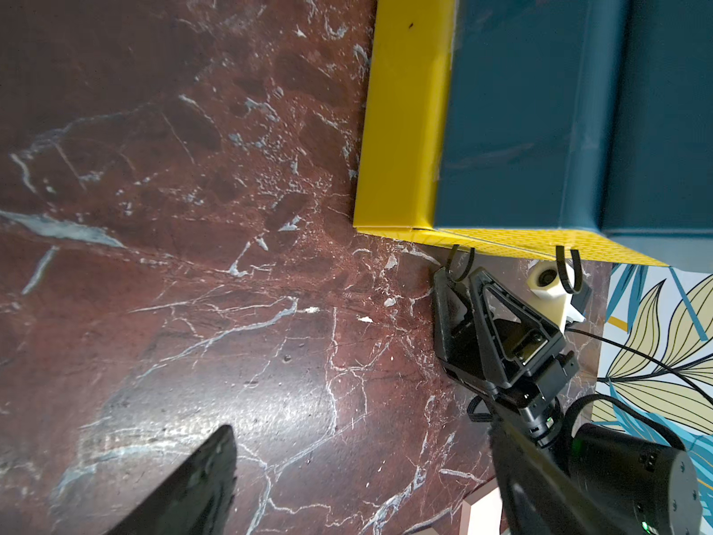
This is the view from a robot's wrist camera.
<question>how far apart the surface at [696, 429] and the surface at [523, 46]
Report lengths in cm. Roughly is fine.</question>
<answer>approximately 79 centimetres</answer>
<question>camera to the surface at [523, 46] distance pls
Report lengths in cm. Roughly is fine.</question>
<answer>approximately 12 centimetres</answer>
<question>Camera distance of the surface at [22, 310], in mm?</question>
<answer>approximately 132 millimetres</answer>
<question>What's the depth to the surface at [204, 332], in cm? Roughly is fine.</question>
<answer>approximately 17 centimetres</answer>
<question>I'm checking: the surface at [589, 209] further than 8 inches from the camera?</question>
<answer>no</answer>
